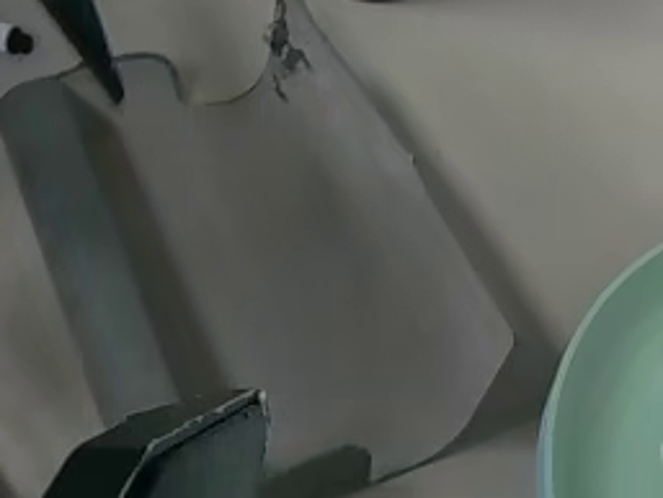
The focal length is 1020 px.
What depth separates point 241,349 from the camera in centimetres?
29.3

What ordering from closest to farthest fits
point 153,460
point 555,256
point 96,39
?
1. point 153,460
2. point 96,39
3. point 555,256

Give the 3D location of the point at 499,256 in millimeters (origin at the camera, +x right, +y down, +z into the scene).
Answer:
(54, 3, 323)

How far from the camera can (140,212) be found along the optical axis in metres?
0.318

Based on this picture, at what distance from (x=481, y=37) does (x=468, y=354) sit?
0.146 meters

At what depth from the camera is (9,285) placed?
0.309 meters

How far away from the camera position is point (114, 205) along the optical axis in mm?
316

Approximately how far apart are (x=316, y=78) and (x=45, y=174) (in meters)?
0.098

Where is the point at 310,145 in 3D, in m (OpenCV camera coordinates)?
(-0.006, -0.033, 0.342)

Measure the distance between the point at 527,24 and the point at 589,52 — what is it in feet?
0.087

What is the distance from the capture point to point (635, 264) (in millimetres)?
282

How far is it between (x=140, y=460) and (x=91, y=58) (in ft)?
0.634

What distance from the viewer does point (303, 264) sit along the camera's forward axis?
0.311 m

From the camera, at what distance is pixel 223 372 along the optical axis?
0.947 ft

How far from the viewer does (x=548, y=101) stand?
36.8cm

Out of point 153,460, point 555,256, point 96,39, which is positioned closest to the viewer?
point 153,460

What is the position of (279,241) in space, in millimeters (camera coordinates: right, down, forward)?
(-15, -2, 316)

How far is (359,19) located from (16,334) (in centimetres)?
17.1

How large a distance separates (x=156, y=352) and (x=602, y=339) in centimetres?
11.9

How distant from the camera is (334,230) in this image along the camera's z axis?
319 millimetres

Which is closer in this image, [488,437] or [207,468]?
[207,468]

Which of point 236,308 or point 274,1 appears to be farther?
point 274,1

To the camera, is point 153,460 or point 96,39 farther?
point 96,39
